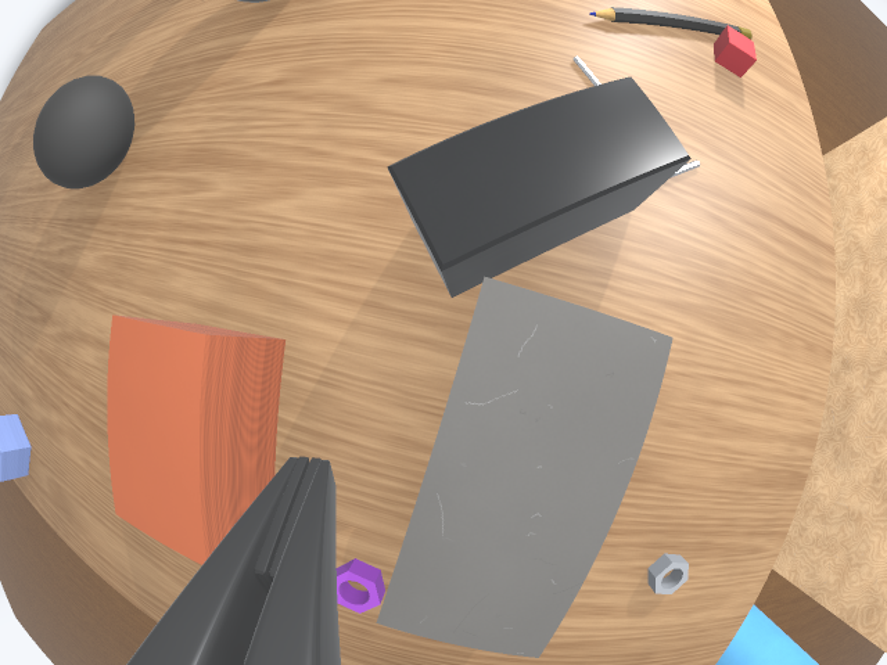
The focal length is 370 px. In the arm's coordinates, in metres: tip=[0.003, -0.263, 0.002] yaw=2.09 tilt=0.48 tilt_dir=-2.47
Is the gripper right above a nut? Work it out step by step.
Nut: at (355, 595)
Going straight down, the gripper lands at: (365, 430)
Gap right in the picture ~ -0.008 m
Gap up in the picture ~ -0.072 m
Picture right, in the arm's axes = (cos(yaw), sin(yaw)) = (cos(2.09), sin(2.09)) = (-0.496, 0.868)
Picture up, in the arm's axes = (-sin(yaw), cos(yaw)) = (-0.868, -0.496)
Move = gap right * picture right + gap up * picture up = -0.008 * (-0.496, 0.868) + (-0.072) * (-0.868, -0.496) = (0.066, 0.029) m
Goal = tip + move = (0.003, -0.263) + (0.066, 0.029) = (0.069, -0.234) m
Length of the move = sqrt(0.066**2 + 0.029**2) = 0.072 m
Lined up (within 0.02 m)? 0.072 >= 0.02, so no
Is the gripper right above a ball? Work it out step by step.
Ball: at (89, 137)
Going straight down, the gripper lands at: (365, 430)
Gap right in the picture ~ -0.147 m
Gap up in the picture ~ 0.130 m
Picture right, in the arm's axes = (cos(yaw), sin(yaw)) = (cos(2.09), sin(2.09)) = (-0.496, 0.868)
Picture up, in the arm's axes = (-sin(yaw), cos(yaw)) = (-0.868, -0.496)
Move = gap right * picture right + gap up * picture up = -0.147 * (-0.496, 0.868) + 0.130 * (-0.868, -0.496) = (-0.040, -0.192) m
Goal = tip + move = (0.003, -0.263) + (-0.040, -0.192) = (-0.037, -0.455) m
Length of the move = sqrt((-0.040)**2 + (-0.192)**2) = 0.196 m
Lined up (within 0.02 m)? 0.196 >= 0.02, so no
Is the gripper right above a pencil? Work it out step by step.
Pencil: at (665, 20)
Going straight down, the gripper lands at: (365, 430)
Gap right in the picture ~ 0.144 m
Gap up in the picture ~ 0.201 m
Picture right, in the arm's axes = (cos(yaw), sin(yaw)) = (cos(2.09), sin(2.09)) = (-0.496, 0.868)
Picture up, in the arm's axes = (-sin(yaw), cos(yaw)) = (-0.868, -0.496)
Move = gap right * picture right + gap up * picture up = 0.144 * (-0.496, 0.868) + 0.201 * (-0.868, -0.496) = (-0.246, 0.025) m
Goal = tip + move = (0.003, -0.263) + (-0.246, 0.025) = (-0.243, -0.238) m
Length of the move = sqrt((-0.246)**2 + 0.025**2) = 0.247 m
Lined up (within 0.02 m)? 0.247 >= 0.02, so no
